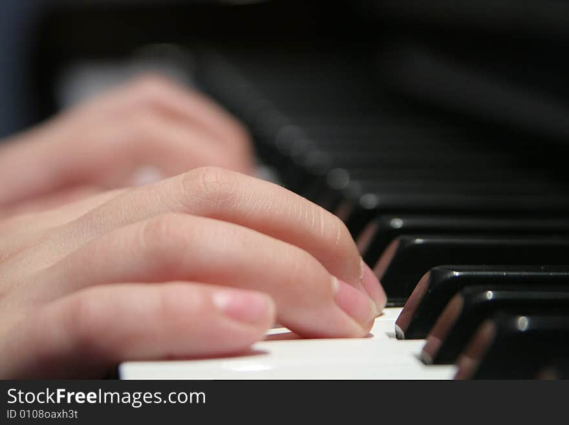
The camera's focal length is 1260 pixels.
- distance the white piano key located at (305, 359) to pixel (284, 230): 2.2 cm
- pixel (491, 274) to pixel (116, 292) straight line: 6.7 cm
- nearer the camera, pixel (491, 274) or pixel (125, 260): Pixel (125, 260)
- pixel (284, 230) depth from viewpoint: 19.5 cm
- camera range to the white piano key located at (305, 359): 18.5 cm
